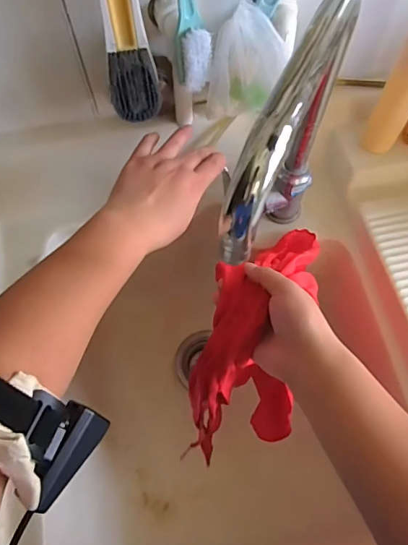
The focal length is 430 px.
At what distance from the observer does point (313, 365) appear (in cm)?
33.5

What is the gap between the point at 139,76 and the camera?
417 millimetres

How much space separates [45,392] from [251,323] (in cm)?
18.9

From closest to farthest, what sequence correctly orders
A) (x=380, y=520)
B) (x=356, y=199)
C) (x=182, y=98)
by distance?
1. (x=380, y=520)
2. (x=182, y=98)
3. (x=356, y=199)

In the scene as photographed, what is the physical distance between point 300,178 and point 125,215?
0.233 metres

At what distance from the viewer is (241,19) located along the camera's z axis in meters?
0.394

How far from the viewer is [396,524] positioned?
11.17 inches

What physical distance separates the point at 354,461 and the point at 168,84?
16.35 inches

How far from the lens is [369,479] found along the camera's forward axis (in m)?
0.299

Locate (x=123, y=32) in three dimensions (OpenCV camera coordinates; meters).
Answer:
(-0.074, -0.220, 0.395)

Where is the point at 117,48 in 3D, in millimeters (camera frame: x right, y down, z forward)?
(-82, -211, 407)

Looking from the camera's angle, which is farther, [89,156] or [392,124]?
[89,156]

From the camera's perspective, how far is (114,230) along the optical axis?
35.5cm

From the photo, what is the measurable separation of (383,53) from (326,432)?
1.509 feet

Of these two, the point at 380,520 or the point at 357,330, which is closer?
the point at 380,520

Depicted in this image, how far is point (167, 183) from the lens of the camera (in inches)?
15.40

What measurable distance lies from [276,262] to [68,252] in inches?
7.78

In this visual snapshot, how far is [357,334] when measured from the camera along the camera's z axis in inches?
21.83

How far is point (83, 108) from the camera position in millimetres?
522

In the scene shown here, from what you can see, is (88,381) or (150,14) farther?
(88,381)

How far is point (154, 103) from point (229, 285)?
21.0 cm

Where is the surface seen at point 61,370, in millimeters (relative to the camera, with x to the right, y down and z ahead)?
(-94, 64, 290)

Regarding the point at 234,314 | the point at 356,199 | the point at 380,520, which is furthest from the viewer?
the point at 356,199
